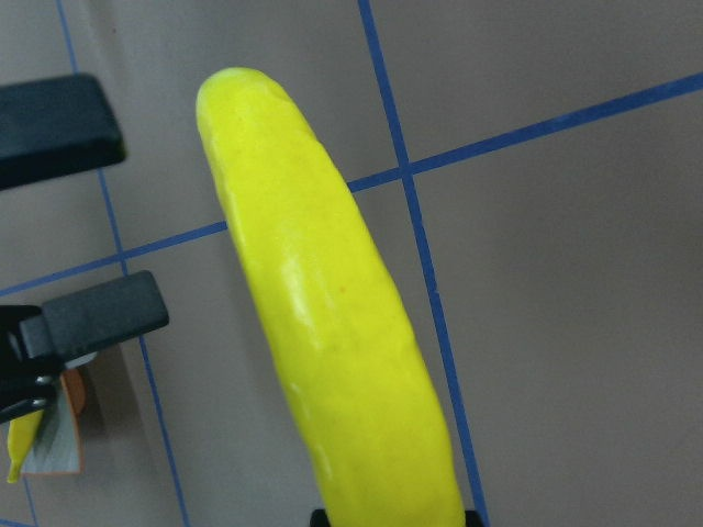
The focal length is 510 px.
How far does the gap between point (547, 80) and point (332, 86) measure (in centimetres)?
17.8

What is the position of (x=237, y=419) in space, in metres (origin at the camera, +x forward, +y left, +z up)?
(0.562, 0.126, -0.176)

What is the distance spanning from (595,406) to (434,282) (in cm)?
15.2

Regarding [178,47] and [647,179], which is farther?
[178,47]

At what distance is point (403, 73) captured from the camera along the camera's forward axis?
0.407 m

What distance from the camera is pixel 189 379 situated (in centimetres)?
58.9

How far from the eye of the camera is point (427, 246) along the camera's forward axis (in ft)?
1.382

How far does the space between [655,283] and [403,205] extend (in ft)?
0.632

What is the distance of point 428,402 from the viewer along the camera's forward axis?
130mm

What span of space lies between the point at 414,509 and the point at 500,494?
34.9 centimetres

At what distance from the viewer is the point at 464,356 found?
0.421 meters

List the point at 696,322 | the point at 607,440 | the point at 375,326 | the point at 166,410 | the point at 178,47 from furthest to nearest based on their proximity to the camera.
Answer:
the point at 166,410 → the point at 178,47 → the point at 607,440 → the point at 696,322 → the point at 375,326

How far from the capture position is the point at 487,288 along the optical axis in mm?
403

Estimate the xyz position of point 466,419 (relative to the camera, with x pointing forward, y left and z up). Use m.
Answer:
(0.429, -0.097, -0.134)

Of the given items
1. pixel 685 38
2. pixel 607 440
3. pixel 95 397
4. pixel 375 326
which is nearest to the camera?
pixel 375 326

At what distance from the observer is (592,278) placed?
0.365 m

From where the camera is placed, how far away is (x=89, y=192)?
62.3 centimetres

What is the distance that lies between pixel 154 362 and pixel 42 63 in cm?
39.7

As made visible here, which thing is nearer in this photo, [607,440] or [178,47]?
[607,440]

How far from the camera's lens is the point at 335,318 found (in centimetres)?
12.5

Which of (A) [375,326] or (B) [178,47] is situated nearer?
(A) [375,326]

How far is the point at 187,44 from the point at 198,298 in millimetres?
264

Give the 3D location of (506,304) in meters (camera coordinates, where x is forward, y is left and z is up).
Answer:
(0.397, -0.122, -0.034)
